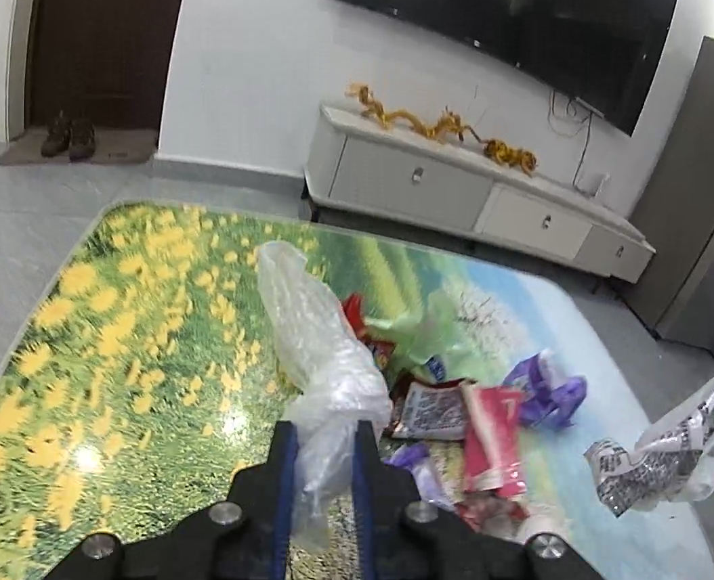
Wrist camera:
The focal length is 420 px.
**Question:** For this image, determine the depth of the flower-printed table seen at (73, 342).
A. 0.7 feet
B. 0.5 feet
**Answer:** A

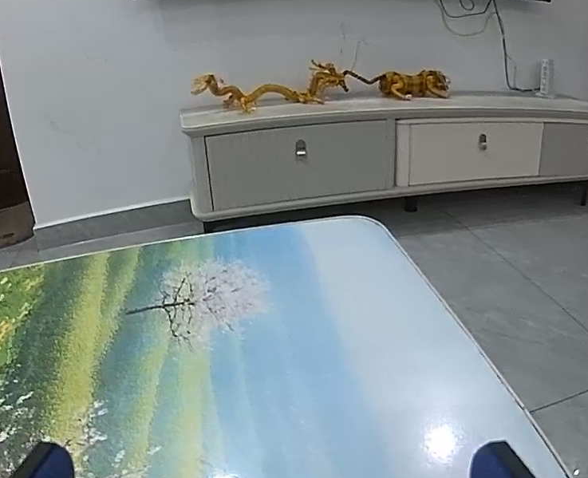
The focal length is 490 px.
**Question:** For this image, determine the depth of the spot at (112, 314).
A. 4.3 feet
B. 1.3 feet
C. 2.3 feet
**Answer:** B

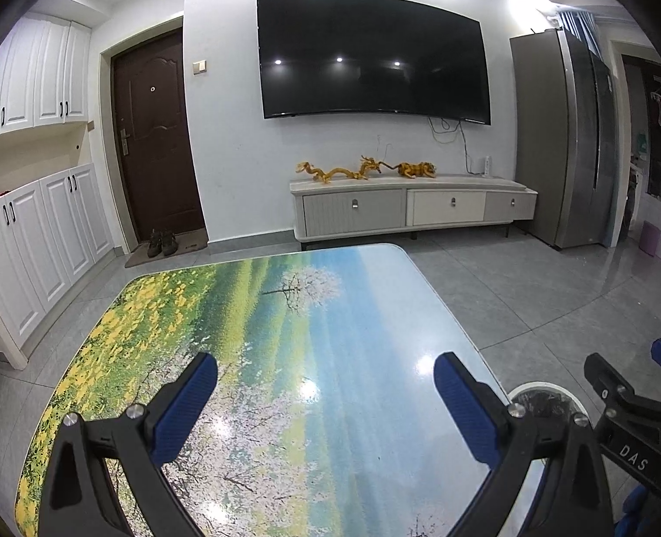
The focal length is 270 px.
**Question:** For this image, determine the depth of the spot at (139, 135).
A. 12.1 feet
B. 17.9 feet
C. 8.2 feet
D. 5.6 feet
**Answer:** D

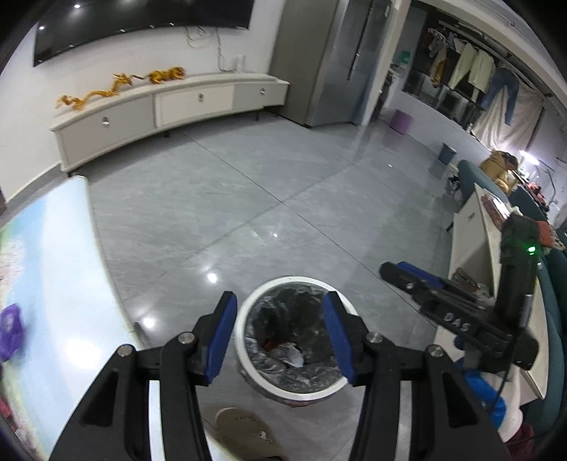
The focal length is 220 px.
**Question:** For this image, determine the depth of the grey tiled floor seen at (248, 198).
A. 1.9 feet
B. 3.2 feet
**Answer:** B

